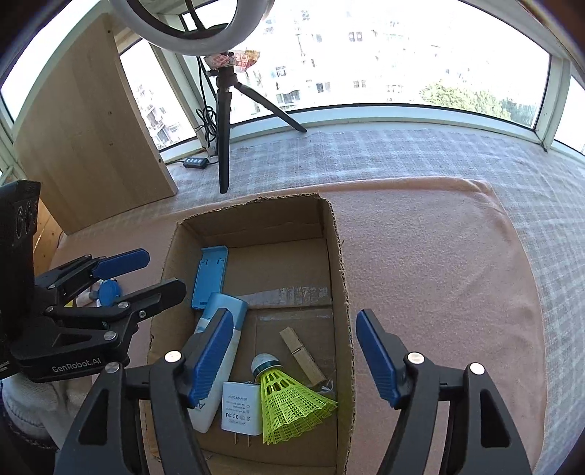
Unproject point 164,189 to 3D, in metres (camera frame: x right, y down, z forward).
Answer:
(-0.241, -0.121, 0.359)

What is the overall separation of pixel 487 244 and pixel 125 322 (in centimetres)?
35.4

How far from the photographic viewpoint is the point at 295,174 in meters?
0.326

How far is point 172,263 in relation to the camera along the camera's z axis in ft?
0.696

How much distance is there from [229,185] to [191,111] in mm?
170

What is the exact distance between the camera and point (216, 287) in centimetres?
23.7

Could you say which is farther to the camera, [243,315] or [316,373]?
[243,315]

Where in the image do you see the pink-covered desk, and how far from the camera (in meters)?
(439,278), 0.203 meters

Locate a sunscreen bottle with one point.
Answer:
[237, 309]

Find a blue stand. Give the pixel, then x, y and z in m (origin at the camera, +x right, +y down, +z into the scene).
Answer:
[210, 276], at (-0.095, 0.026, 0.246)

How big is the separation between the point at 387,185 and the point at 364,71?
0.260 m

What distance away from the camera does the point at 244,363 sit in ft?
0.654

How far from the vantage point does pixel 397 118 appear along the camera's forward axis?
0.352 metres

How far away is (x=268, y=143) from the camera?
389 millimetres

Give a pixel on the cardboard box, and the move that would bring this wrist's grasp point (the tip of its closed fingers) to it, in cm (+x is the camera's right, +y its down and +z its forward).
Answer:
(339, 279), offset (3.4, -1.7, 4.3)

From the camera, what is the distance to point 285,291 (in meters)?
0.228

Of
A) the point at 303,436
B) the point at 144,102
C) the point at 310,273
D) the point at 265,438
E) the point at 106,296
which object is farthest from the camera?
the point at 144,102

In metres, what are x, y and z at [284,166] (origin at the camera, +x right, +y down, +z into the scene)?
(-0.014, -0.139, 0.341)

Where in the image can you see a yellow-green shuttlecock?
[289,398]

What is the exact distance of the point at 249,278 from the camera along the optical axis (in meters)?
0.245

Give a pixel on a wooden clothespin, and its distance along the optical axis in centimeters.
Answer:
[302,356], 18.2 centimeters

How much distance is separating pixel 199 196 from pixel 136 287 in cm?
18.1

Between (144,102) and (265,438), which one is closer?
(265,438)
